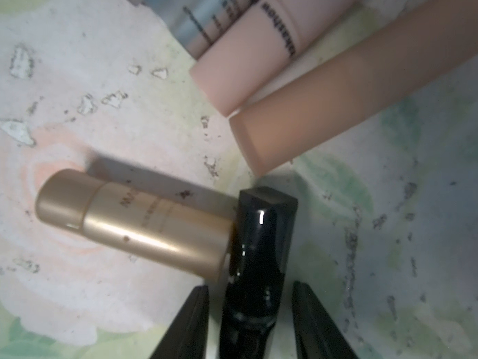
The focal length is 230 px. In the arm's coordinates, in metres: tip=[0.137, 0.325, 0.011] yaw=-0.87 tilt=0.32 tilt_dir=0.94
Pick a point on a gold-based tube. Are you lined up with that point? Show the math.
Gold-based tube: pixel (125, 218)
Going straight down, the gripper lands at: (246, 294)
Error right in the picture ≈ -0.037 m
Error up in the picture ≈ 0.037 m
Picture right, in the arm's axes = (cos(yaw), sin(yaw)) = (cos(-0.87), sin(-0.87)) = (0.645, -0.764)
Picture up, in the arm's axes = (-sin(yaw), cos(yaw)) = (0.764, 0.645)
Move = error right · picture right + error up · picture up = -0.037 · (0.645, -0.764) + 0.037 · (0.764, 0.645) = (0.004, 0.052) m
New position = tip + move = (0.137, 0.325) + (0.004, 0.052) = (0.141, 0.377) m
Length of the move = √(0.004² + 0.052²) = 0.052 m
Lined up (within 0.02 m)? 0.052 ≥ 0.02, so no
